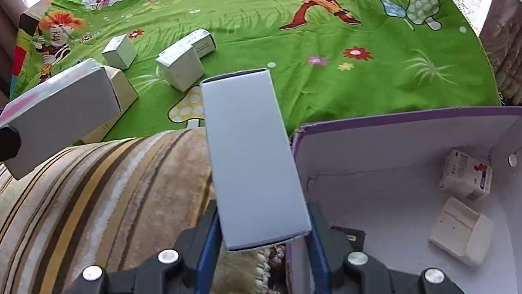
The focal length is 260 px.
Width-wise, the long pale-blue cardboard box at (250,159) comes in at 35 millimeters.
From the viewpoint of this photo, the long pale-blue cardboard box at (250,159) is 112 millimeters away.
